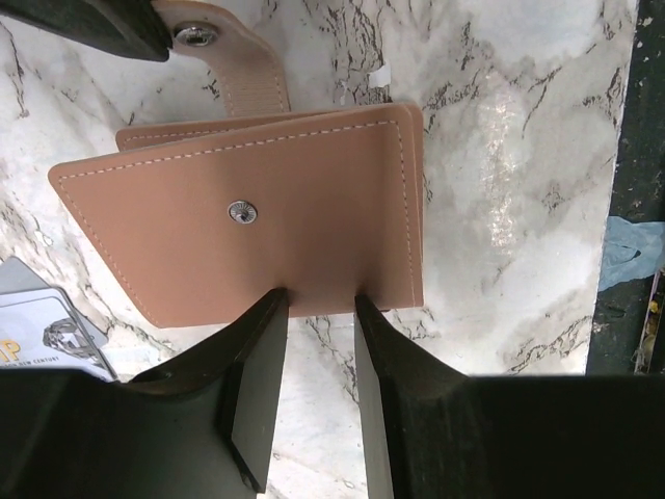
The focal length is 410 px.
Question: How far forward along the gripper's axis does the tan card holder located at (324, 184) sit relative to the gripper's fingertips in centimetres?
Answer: 1.0 centimeters

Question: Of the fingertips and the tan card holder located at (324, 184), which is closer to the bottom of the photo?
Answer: the fingertips

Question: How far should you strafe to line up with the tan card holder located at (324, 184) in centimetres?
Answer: 0.3 centimeters to the right

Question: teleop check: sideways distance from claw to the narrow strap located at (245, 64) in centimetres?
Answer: 2.1 centimeters to the left

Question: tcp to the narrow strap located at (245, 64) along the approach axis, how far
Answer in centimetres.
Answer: 4.2 centimeters

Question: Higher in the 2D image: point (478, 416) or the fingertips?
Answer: the fingertips

